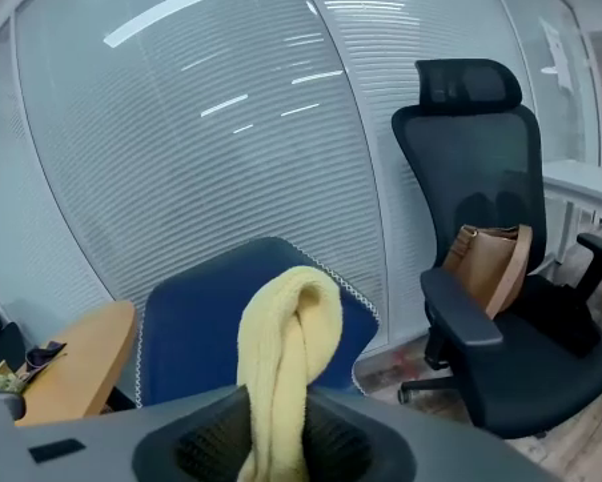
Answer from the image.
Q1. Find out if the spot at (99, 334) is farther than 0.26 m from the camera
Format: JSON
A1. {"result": true}

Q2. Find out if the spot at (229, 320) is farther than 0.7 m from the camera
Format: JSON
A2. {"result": false}

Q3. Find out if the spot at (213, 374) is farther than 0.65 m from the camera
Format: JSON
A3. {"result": false}

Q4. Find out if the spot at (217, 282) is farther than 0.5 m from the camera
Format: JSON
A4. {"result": false}

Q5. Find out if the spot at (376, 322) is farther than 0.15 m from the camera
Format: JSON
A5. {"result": true}

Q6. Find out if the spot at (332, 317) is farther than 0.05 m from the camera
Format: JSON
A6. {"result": true}

